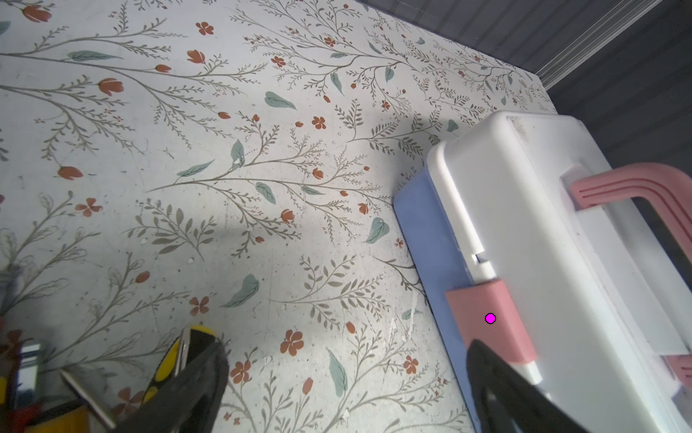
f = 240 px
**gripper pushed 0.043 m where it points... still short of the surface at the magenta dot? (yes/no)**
yes

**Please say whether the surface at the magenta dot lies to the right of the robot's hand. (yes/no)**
yes

